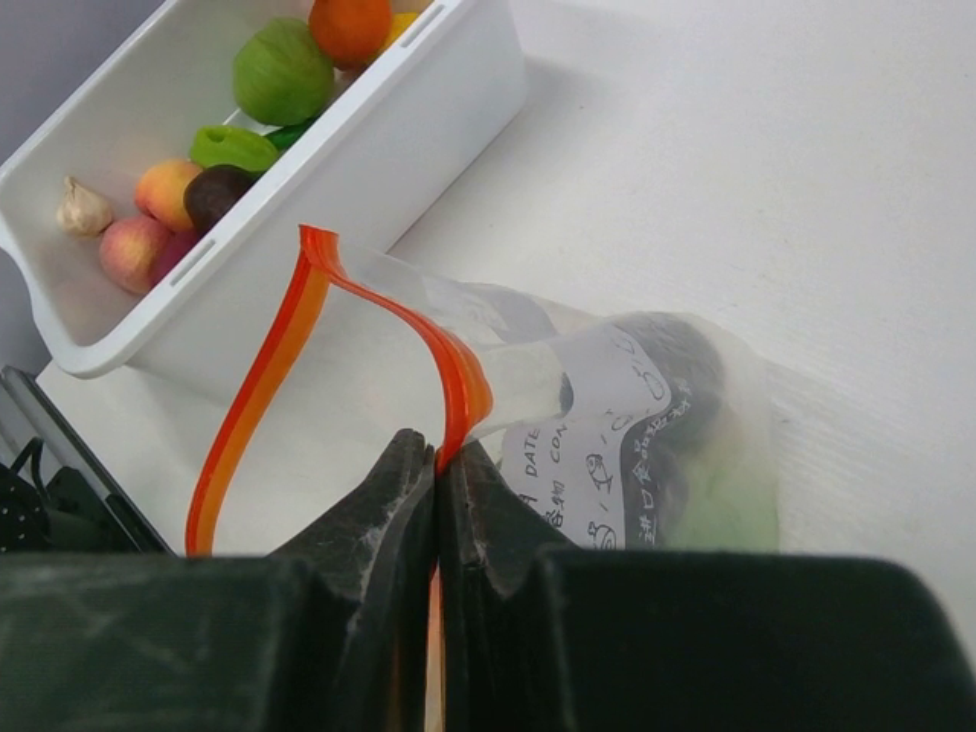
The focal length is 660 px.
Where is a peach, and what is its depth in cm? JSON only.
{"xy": [159, 191], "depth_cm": 58.9}
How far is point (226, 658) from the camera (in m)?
0.033
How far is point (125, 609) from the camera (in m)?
0.033
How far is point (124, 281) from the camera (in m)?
0.584
